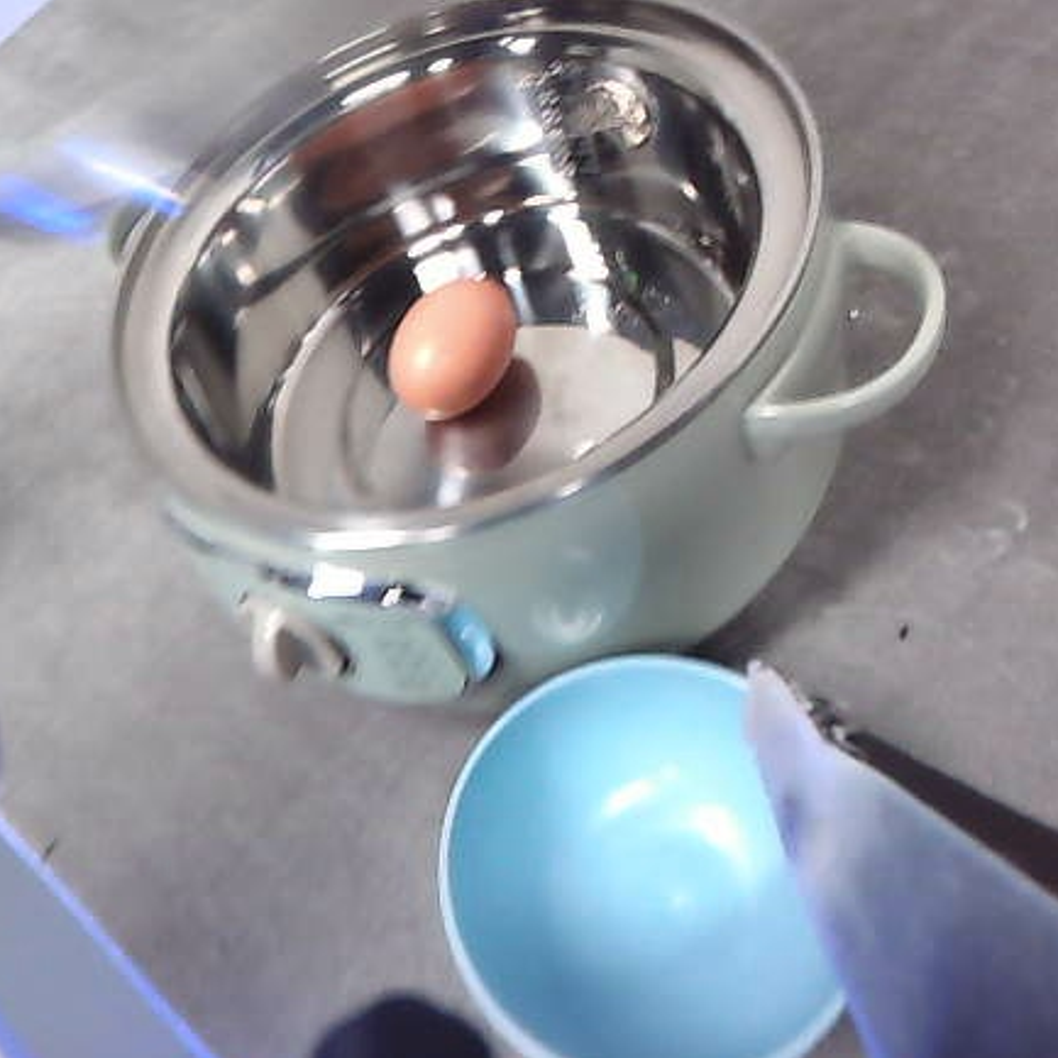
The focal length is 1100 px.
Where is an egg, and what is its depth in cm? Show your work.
Pixel: (450, 353)
Edge pixels: (452, 284), (452, 416)
Apparent size = 416 - 284 = 132 px
Actual size ≈ 4.9 cm
Distance = focal length * actual size / apparent size = 1100 * 4.9 / 132 = 40.8 cm
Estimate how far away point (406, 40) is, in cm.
40.9
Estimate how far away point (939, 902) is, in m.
0.079
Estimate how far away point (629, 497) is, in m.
0.299
